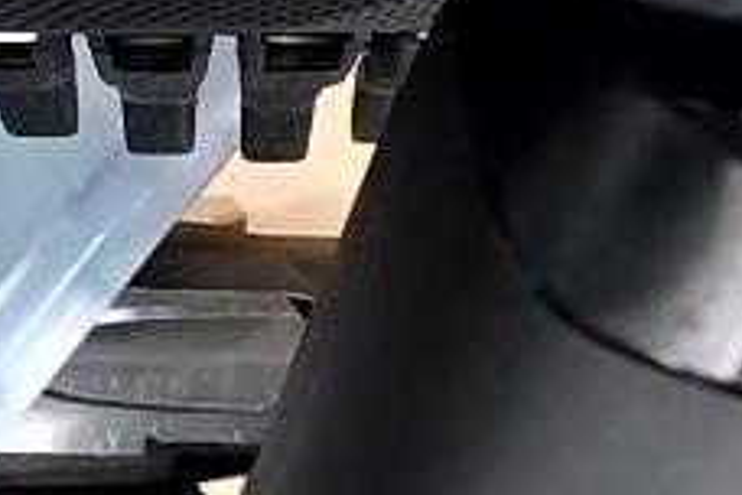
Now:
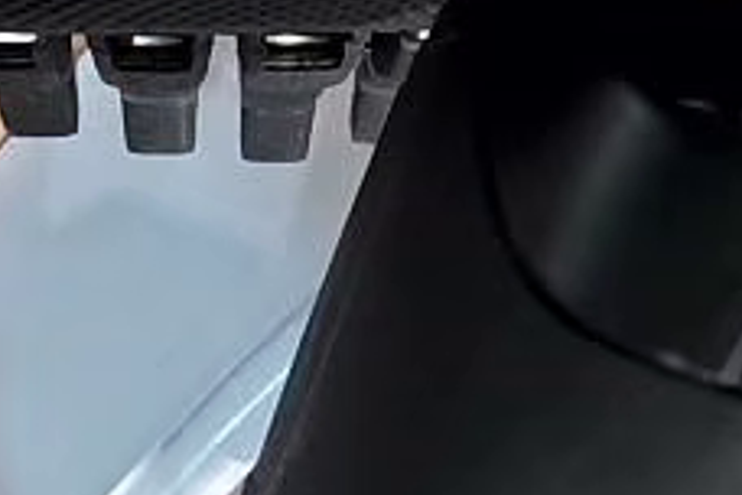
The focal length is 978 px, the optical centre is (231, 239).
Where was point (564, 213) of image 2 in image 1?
on the gripper
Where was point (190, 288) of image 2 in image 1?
out of view
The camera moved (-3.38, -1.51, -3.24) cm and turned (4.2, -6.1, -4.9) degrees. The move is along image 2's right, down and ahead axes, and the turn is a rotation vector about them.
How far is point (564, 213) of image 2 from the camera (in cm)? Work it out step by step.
Match in image 1: it moves with the camera, so can't triangulate
Depth by eye: about 5.1 cm
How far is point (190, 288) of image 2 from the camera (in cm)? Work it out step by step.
Match in image 1: out of view, so can't triangulate
Depth by eye: about 37.8 cm
